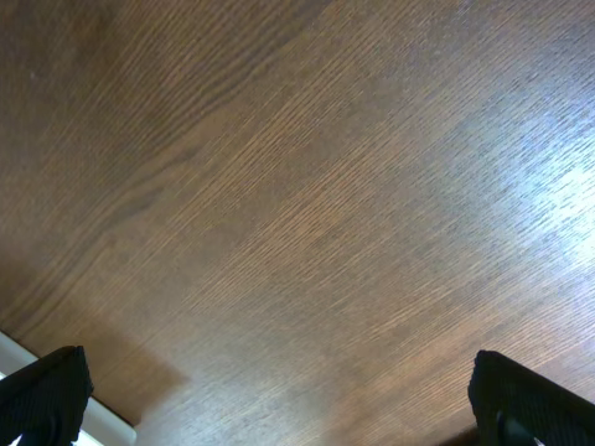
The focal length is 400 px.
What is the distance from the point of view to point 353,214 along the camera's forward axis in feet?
0.885

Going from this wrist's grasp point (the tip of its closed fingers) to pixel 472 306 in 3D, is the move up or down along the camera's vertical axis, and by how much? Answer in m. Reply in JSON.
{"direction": "down", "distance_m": 0.025}

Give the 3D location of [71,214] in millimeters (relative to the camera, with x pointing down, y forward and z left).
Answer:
(-6, 284, 165)

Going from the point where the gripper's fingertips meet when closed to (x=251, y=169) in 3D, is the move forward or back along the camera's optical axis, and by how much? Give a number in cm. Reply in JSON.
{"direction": "forward", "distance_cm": 16.7}

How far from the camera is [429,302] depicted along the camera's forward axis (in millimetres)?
293

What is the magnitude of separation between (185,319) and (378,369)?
0.157 m

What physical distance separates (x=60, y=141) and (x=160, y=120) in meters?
0.074

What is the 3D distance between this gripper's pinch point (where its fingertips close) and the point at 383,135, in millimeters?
186

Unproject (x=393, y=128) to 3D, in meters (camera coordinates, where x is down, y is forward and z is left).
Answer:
(-0.057, 0.246, -0.058)

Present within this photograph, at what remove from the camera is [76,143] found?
26.2cm

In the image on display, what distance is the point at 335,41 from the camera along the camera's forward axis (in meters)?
0.229

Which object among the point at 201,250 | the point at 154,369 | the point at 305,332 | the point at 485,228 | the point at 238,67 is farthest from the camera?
the point at 154,369

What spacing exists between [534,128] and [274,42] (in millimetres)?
160

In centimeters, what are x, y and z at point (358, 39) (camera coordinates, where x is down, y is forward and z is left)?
(-10.4, 22.7, -3.4)

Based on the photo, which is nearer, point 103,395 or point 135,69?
point 135,69

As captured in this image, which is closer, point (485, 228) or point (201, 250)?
point (485, 228)

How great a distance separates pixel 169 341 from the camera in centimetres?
32.3

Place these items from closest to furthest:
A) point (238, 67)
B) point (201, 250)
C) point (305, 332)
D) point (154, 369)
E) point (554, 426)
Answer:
point (554, 426), point (238, 67), point (201, 250), point (305, 332), point (154, 369)

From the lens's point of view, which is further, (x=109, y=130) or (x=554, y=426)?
(x=109, y=130)

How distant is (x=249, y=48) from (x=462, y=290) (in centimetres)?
21.4

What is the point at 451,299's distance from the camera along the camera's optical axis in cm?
29.0

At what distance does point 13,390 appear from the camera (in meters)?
0.068

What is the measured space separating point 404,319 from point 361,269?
5.2 cm

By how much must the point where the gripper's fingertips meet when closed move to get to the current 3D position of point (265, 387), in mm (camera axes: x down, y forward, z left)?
(103, 241, 22)

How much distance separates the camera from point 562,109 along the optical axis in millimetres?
236

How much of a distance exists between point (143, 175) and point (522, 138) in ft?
0.786

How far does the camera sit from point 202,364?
33.0 cm
